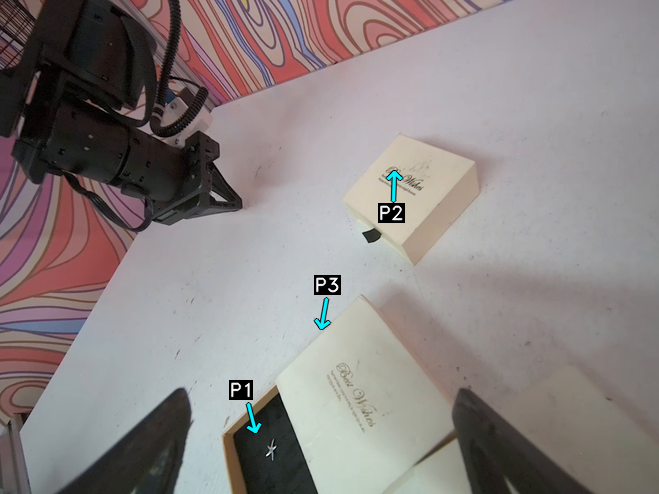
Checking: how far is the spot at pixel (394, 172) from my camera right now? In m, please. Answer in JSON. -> {"result_m": 0.245}
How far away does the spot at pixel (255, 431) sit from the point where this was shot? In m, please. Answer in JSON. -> {"result_m": 0.221}
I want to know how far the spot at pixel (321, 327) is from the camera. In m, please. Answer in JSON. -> {"result_m": 0.253}
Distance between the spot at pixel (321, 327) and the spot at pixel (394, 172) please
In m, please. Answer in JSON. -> {"result_m": 0.146}
